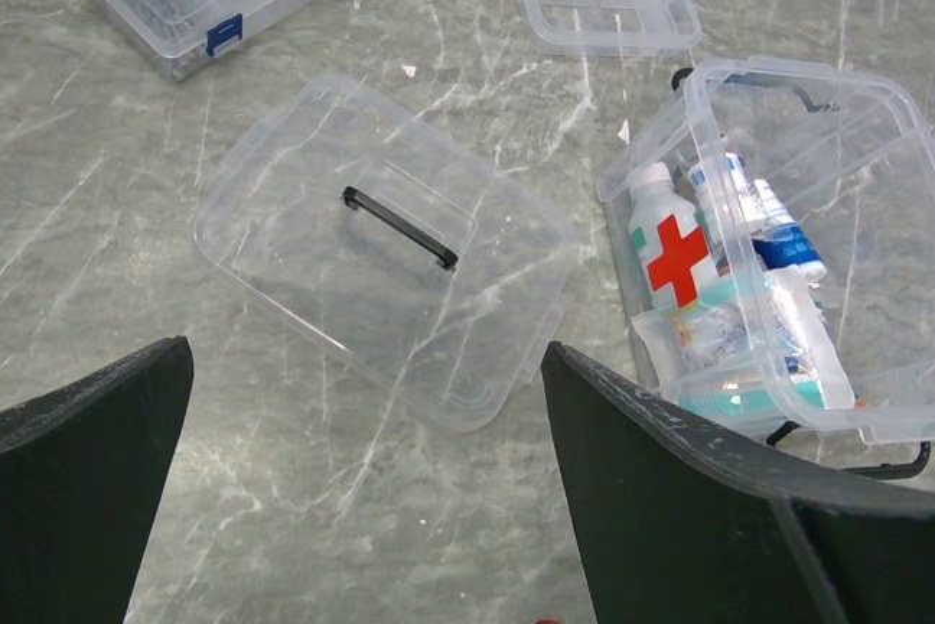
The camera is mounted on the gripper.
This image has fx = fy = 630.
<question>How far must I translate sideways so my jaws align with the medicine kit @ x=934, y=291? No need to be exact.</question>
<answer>right by 33 cm</answer>
